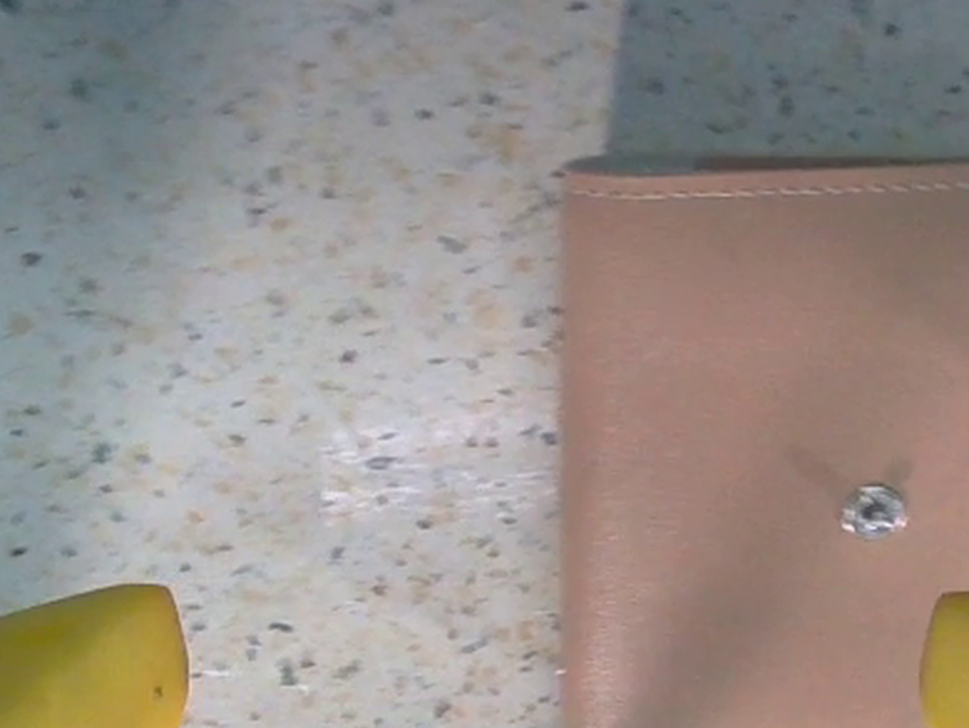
Looking down the gripper's axis, the fingertips are behind the card holder seen at (798,465) by 5.1 centimetres.
With the gripper as reference, the card holder seen at (798,465) sits to the right.
